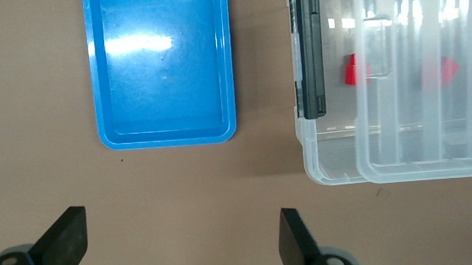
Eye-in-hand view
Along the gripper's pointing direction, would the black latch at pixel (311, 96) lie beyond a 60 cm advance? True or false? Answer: false
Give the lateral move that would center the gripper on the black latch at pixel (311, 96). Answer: right 16.2 cm
